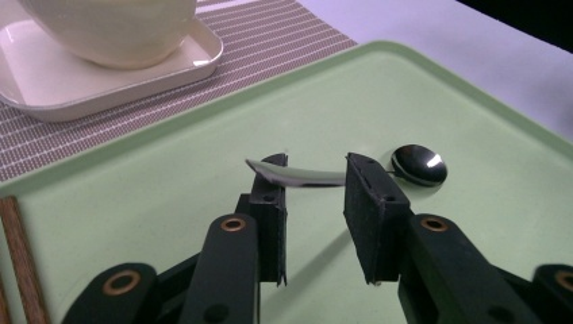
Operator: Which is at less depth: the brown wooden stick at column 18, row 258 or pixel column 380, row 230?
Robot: pixel column 380, row 230
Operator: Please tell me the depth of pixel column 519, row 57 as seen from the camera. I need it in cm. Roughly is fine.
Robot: 35 cm
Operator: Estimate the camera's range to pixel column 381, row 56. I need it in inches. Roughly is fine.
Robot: 12 in
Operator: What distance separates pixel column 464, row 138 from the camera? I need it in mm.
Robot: 234 mm
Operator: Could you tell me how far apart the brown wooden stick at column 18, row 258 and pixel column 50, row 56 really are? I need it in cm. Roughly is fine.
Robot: 17 cm
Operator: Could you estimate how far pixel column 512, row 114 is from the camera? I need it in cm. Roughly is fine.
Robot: 25 cm
